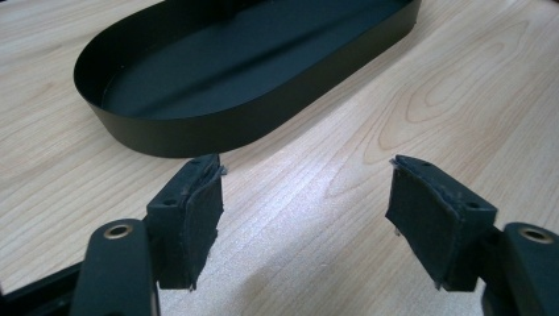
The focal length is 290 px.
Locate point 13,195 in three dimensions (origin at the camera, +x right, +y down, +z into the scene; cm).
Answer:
(-14.5, 2.0, 15.5)

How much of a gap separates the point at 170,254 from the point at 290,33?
0.727 ft

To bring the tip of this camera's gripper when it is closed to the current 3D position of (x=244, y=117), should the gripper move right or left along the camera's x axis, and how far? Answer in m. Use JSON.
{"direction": "left", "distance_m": 0.028}

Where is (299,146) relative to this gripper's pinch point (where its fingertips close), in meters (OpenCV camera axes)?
(0.002, -0.014, 0.052)

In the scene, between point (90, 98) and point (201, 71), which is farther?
point (201, 71)

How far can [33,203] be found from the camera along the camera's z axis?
15.1 centimetres

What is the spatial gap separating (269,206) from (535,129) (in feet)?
0.520

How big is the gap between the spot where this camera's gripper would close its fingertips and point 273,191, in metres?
0.037

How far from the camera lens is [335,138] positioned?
6.61 inches

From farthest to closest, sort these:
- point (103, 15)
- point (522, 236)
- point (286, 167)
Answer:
point (103, 15) > point (286, 167) > point (522, 236)

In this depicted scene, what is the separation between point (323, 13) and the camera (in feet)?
0.871

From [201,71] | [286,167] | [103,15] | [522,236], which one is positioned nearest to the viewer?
[522,236]

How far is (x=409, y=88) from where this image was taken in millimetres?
193

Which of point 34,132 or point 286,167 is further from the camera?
point 34,132

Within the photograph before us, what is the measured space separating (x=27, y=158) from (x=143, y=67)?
0.099 meters

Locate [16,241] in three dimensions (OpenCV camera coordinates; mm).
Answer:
(-127, 40, 137)

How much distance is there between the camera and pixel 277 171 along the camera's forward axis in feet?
0.509

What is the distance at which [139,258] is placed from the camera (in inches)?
2.28

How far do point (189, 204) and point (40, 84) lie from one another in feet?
0.769

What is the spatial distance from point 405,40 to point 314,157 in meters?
0.146

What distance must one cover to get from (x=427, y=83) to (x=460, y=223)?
0.158 meters

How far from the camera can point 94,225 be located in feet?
0.461

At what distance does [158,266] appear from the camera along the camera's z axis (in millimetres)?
70

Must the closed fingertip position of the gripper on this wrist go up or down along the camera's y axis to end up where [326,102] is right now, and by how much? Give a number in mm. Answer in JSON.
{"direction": "up", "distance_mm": 45}

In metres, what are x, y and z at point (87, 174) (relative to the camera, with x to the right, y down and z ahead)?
(-0.109, 0.009, 0.161)

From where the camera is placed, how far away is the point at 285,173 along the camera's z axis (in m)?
0.155

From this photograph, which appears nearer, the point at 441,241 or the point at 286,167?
the point at 441,241
